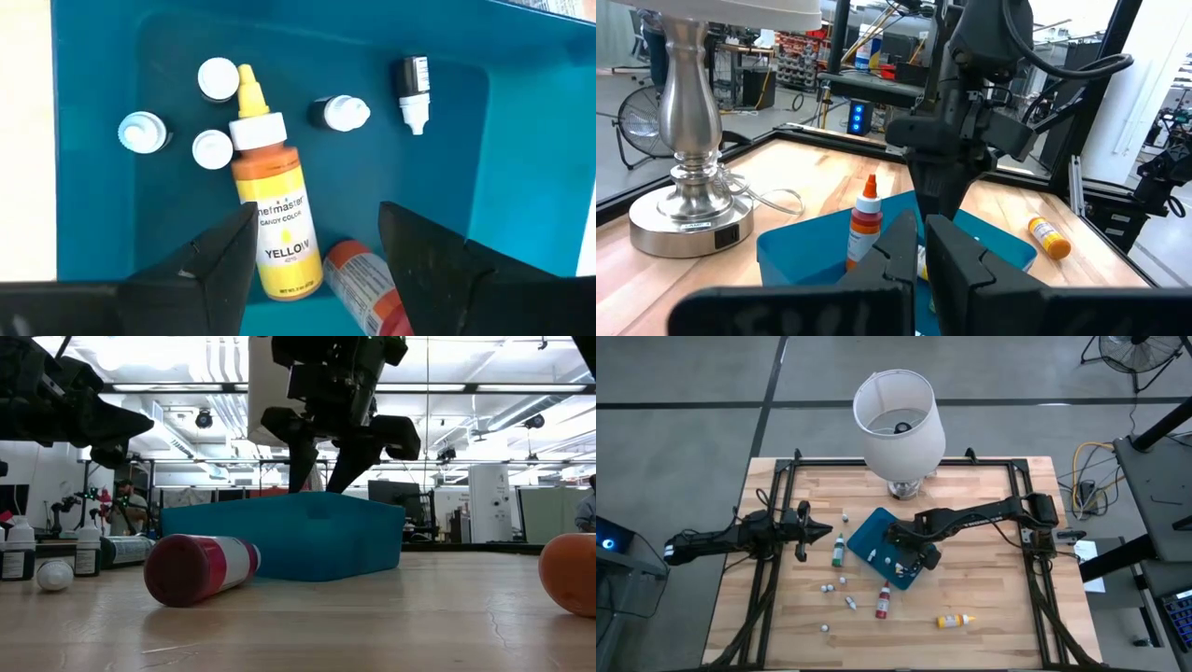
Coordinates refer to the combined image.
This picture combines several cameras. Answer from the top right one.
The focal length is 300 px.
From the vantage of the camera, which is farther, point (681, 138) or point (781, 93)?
point (781, 93)

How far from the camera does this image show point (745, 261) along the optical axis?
1.266 ft

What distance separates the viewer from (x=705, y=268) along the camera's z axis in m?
0.364

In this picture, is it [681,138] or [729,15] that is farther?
[681,138]

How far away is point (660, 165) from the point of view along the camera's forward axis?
2255 millimetres

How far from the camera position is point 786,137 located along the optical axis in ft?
2.993

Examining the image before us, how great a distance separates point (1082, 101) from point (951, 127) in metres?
0.739

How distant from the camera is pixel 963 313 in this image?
6.7 centimetres

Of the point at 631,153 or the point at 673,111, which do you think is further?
the point at 631,153

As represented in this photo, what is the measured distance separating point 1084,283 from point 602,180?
264.2cm

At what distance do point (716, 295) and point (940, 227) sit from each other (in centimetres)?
6.4

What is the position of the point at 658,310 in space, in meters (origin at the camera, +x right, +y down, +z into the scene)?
(-0.242, 0.141, 0.303)

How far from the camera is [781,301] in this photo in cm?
3.5

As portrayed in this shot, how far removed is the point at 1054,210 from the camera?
77.3cm

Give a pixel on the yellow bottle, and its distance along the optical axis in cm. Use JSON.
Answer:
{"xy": [1050, 238], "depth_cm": 53.3}

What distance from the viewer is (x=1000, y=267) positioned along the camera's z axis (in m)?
0.068

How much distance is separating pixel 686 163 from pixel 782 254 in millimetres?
172

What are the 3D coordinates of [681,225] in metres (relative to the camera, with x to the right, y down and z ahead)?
(-0.266, 0.067, 0.368)
